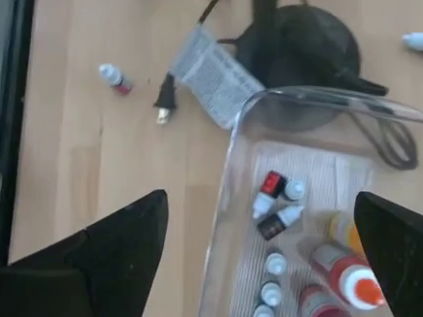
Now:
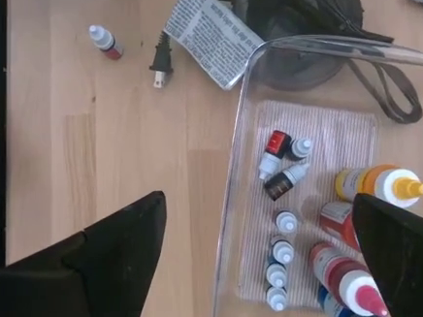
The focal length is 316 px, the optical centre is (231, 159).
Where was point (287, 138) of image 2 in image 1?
[282, 179]
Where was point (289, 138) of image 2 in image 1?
[284, 179]
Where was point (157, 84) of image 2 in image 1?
[160, 121]
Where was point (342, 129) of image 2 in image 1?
[339, 172]
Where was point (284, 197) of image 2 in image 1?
[277, 238]
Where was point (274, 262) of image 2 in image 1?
[261, 303]
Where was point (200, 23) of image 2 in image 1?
[203, 66]
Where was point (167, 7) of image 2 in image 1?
[175, 47]
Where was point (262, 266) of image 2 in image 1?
[251, 305]
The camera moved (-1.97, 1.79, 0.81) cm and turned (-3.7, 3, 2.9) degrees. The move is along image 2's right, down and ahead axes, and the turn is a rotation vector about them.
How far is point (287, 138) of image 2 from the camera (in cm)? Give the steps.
Same point in image 1: (282, 179)
Lens distortion: small
Corrected for the turn = (282, 179) rotated by (3.7, -3, -2.9) degrees = (265, 156)
Shift in x = 265 - 287 = -22 px
Pixels from centre = 265 - 231 = 34 px
Depth = (focal length · move right - pixels from centre · move ahead) / shift = (316 · (-1.97) - 34 · 0.81) / (-22) = (-622.52 - 27.54) / (-22) = -650.06 / (-22) = 29.5 cm
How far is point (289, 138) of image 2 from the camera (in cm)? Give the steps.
Same point in image 1: (284, 179)
Lens distortion: small
Corrected for the turn = (284, 179) rotated by (3.7, -3, -2.9) degrees = (267, 156)
Shift in x = 267 - 289 = -22 px
Pixels from centre = 267 - 231 = 36 px
Depth = (focal length · move right - pixels from centre · move ahead) / shift = (316 · (-1.97) - 36 · 0.81) / (-22) = (-622.52 - 29.16) / (-22) = -651.68 / (-22) = 29.6 cm
